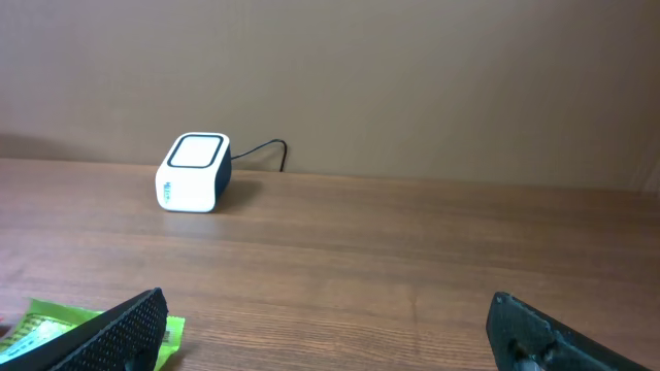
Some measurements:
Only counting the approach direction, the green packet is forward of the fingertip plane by 135 mm.
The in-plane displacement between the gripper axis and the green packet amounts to 234 mm left and 149 mm down.
